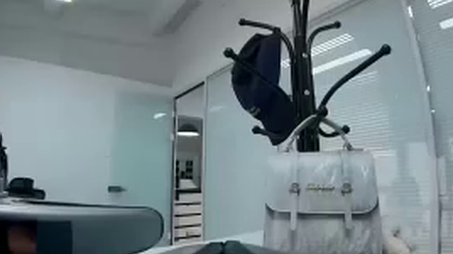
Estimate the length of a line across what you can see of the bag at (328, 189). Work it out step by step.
Actual span: about 18.5 cm
Edge pixels: (266, 189), (376, 189)
Span in pixels = 376 - 266 = 110 px
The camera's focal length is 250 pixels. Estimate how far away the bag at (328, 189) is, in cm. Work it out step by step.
Depth = focal length * actual span / span in pixels = 250 * 18.5 / 110 = 42.0 cm
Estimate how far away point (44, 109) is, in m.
2.660
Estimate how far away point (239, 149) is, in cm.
238.8
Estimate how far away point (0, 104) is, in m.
2.358
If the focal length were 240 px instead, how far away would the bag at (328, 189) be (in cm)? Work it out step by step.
Depth = focal length * actual span / span in pixels = 240 * 18.5 / 110 = 40.4 cm
